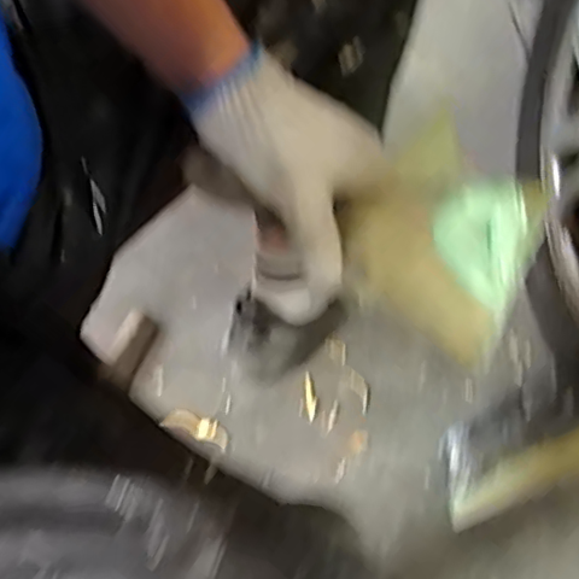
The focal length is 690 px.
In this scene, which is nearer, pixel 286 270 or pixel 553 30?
pixel 286 270

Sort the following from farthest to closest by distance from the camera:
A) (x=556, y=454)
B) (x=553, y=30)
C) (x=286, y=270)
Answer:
(x=553, y=30), (x=286, y=270), (x=556, y=454)

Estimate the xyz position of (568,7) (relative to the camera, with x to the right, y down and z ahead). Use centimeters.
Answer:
(30.5, -30.7, 73.9)

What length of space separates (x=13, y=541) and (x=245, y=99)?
0.755ft

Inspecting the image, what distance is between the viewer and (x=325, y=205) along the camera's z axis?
14.65 inches

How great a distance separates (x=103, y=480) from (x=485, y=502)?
1.737 ft

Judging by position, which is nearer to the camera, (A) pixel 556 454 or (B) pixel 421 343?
(A) pixel 556 454

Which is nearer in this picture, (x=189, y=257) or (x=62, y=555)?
(x=62, y=555)

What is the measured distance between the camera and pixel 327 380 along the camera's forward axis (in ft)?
2.60

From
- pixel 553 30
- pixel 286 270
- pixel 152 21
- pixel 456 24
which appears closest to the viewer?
pixel 152 21

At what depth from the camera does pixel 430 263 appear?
36.2 centimetres

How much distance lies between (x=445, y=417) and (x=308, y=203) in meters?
0.46

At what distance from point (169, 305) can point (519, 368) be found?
0.42m

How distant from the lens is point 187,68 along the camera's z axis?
374 mm

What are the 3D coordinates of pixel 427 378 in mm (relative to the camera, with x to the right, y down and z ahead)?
(160, 102, 781)

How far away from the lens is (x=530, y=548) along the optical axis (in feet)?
2.32

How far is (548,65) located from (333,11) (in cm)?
41.2

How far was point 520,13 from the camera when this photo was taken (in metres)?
1.05

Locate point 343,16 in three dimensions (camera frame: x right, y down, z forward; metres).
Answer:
(0.038, -0.191, 0.482)

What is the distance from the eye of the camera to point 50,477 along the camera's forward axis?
237 millimetres

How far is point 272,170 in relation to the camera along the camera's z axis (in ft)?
1.19

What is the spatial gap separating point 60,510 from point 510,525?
613 millimetres

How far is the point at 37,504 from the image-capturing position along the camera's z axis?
23.2 cm
